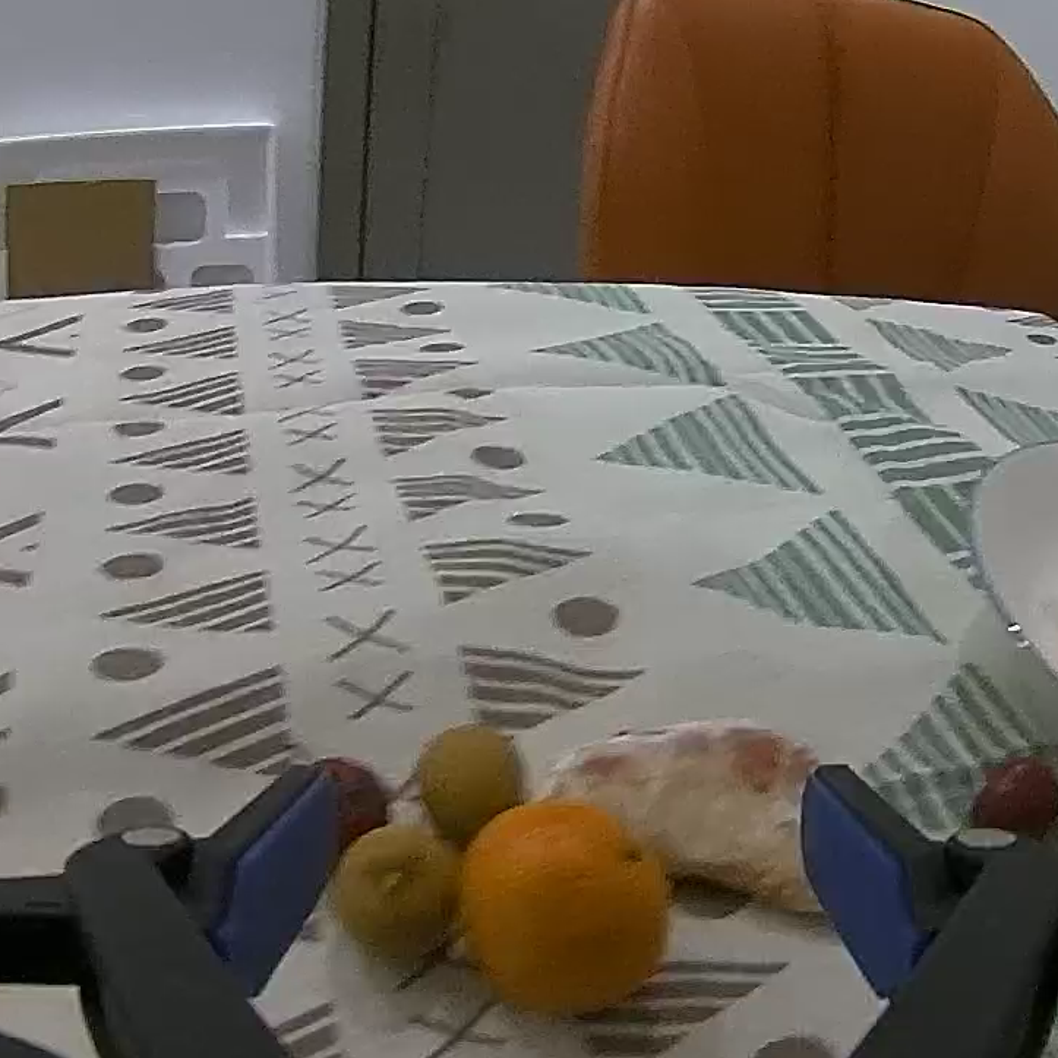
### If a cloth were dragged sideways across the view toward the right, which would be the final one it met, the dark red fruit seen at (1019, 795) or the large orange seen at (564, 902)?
The dark red fruit

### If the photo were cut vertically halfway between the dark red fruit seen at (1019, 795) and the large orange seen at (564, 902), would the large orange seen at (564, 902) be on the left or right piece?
Left

